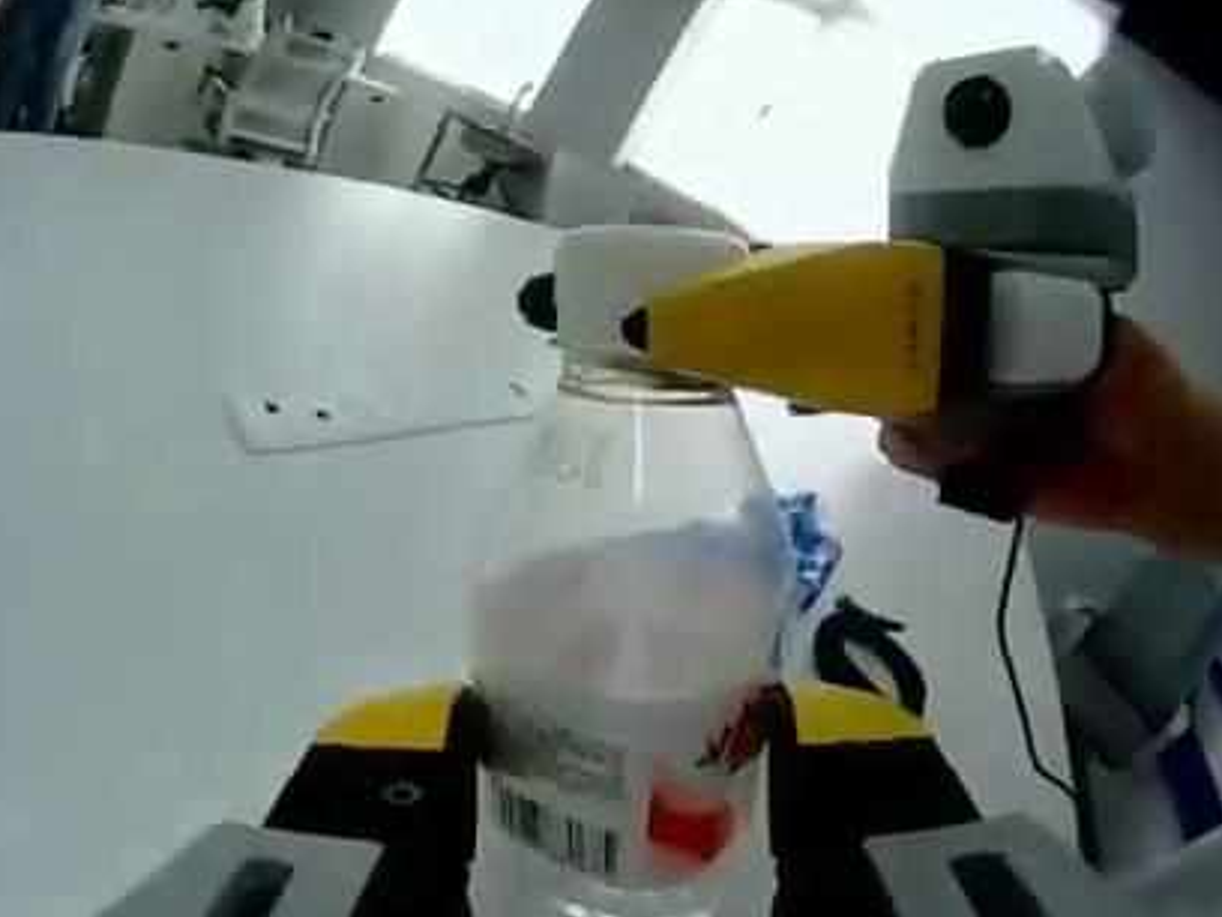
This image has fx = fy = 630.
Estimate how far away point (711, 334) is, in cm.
8.9
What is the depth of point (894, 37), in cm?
218.3
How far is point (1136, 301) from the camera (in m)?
1.744
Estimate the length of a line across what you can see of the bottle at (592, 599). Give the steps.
Physical size ≈ 4.9 cm
Endpoints: (474, 581), (776, 628)
Apparent size = √((776 - 474)² + (628 - 581)²) = 306 px
